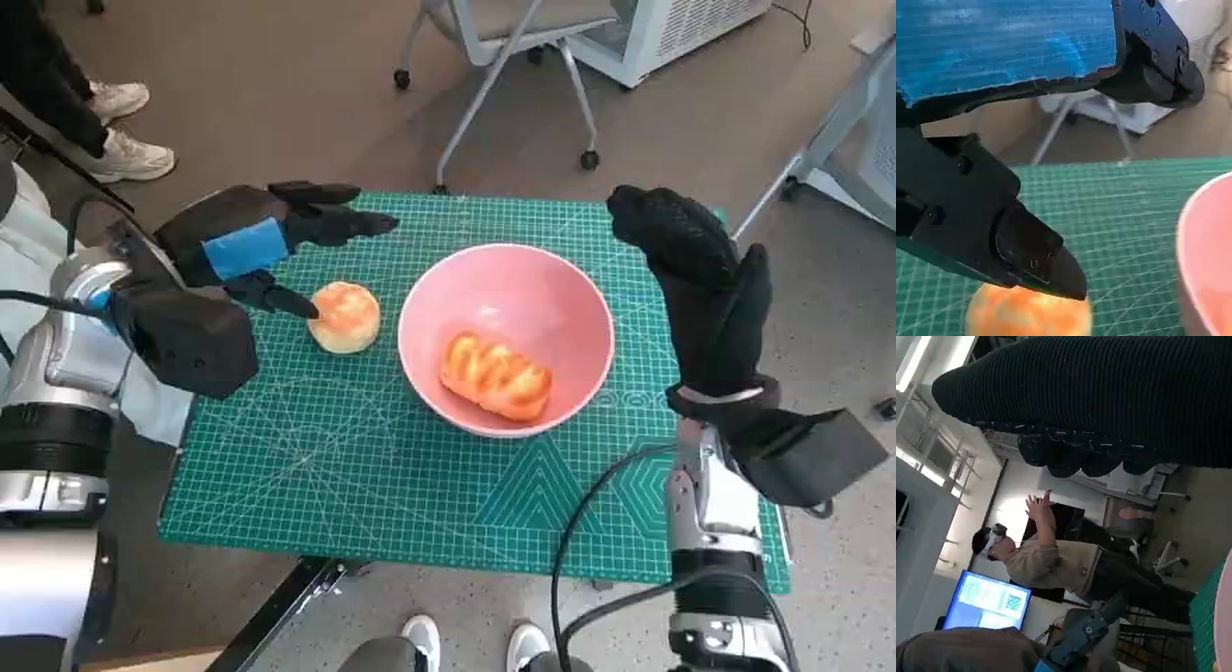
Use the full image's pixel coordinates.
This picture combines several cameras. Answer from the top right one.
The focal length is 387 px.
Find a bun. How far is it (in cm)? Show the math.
Pixel: (1029, 327)
Opposite edges: (965, 325), (1091, 325)
Span in pixels = 1091 - 965 = 126 px
Physical span ≈ 7.5 cm
Distance from the camera = focal length * physical span / span in pixels = 387 * 7.5 / 126 = 23.0 cm
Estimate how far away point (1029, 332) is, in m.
0.212
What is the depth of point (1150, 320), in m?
0.281
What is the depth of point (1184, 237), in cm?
22.5
